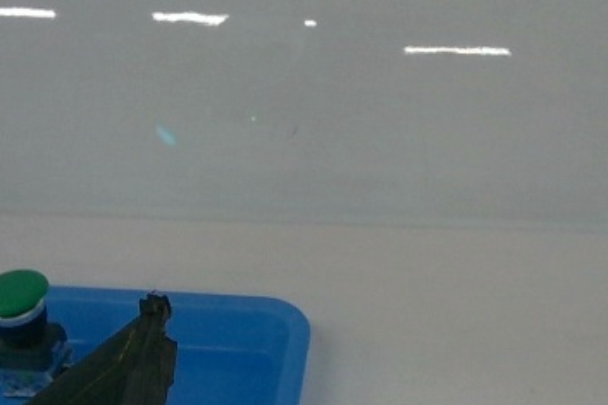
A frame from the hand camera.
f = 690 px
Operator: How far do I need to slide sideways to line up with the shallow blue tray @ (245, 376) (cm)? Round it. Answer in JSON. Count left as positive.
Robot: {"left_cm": 11}
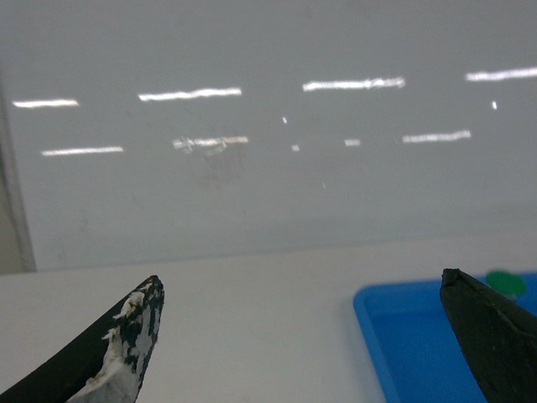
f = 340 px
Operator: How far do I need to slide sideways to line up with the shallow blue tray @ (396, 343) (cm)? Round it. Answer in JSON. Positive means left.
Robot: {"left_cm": -13}
